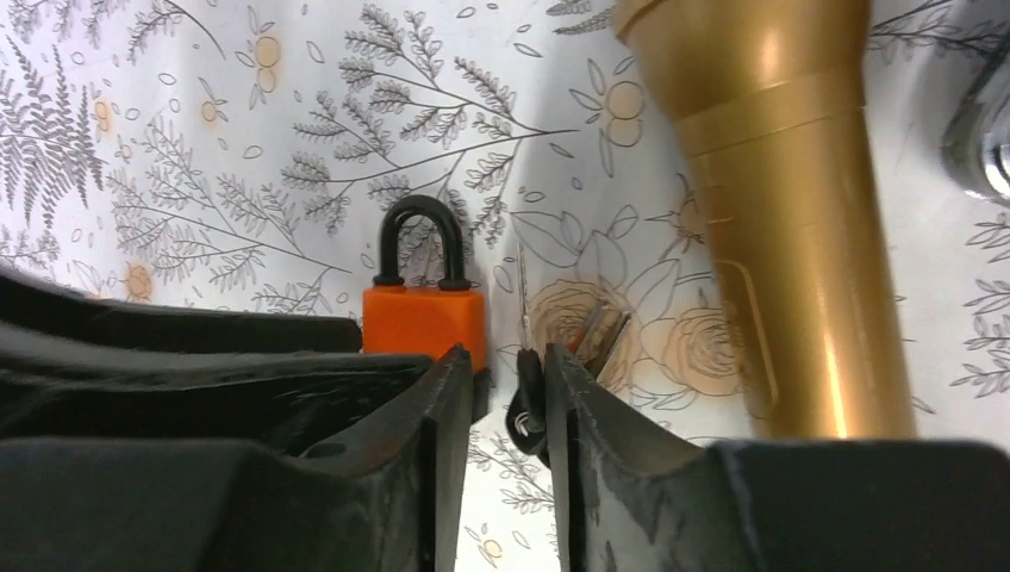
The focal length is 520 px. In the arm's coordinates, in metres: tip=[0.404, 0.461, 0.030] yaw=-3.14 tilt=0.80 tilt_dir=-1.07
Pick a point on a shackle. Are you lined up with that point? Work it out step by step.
Shackle: pixel (418, 205)
Where the gripper would land if it went straight down: (536, 336)
Error right in the image ≈ -0.040 m
Error up in the image ≈ 0.041 m
Image right, in the arm's axes = (cos(yaw), sin(yaw)) = (cos(-3.14), sin(-3.14)) = (-1.000, -0.002)
Image up, in the arm's axes = (-sin(yaw), cos(yaw)) = (0.002, -1.000)
Move = error right · image right + error up · image up = -0.040 · (-1.000, -0.002) + 0.041 · (0.002, -1.000) = (0.040, -0.041) m
Goal = tip + move = (0.404, 0.461) + (0.040, -0.041) = (0.444, 0.420) m
Length of the move = √(0.040² + (-0.041)²) = 0.057 m
Lined up (within 0.02 m)? 0.057 ≥ 0.02, so no
